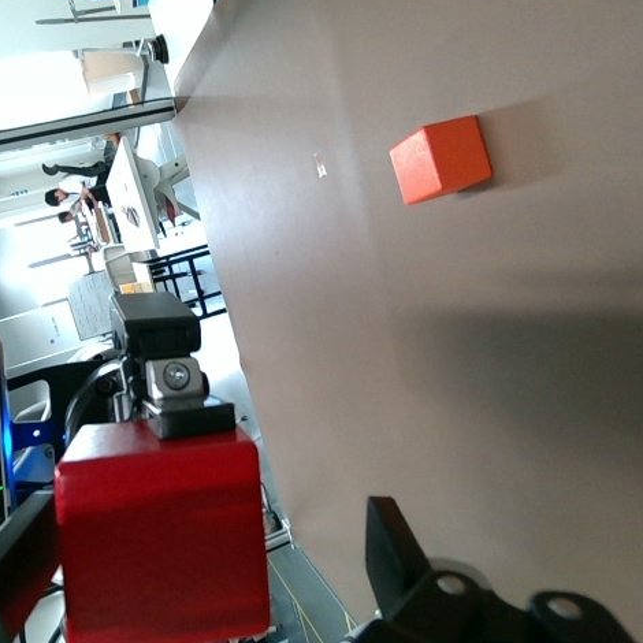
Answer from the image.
Scanning upward from the bottom edge of the image, which of the orange block at 439,160 or the red block at 160,516 do you hit first? -> the red block
After exchanging the two side halves of this picture, would the left half contain the red block at 160,516? -> no
If you kept only the pixel columns with index below width / 2, would the red block at 160,516 still be visible? -> yes
